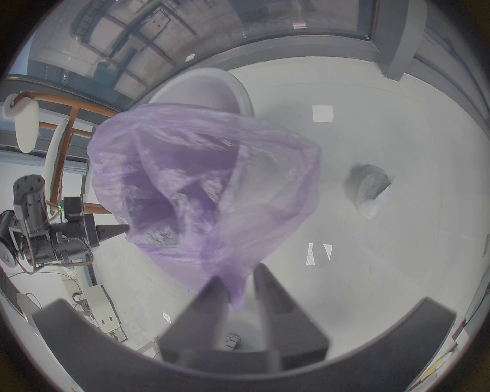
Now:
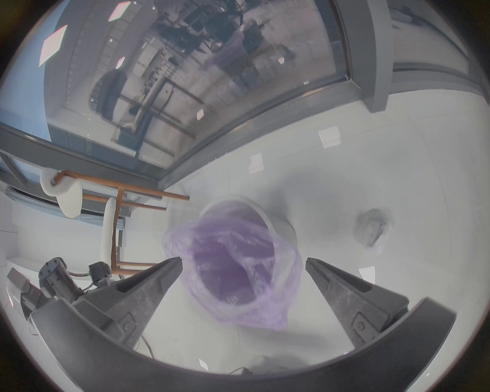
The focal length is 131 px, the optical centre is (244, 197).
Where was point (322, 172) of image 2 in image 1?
[319, 109]
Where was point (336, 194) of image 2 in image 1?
[331, 136]
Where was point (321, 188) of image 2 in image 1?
[314, 125]
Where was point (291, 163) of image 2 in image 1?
[282, 93]
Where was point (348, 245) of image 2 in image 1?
[336, 199]
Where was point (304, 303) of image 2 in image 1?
[270, 264]
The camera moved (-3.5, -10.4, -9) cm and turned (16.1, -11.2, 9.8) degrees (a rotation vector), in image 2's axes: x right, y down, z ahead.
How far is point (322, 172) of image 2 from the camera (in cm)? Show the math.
Match in image 1: (319, 109)
Lens distortion: too large to triangulate
Depth by eye ≈ 38.7 cm
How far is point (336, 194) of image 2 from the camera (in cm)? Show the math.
Match in image 1: (331, 136)
Lens distortion: too large to triangulate
Depth by eye ≈ 35.2 cm
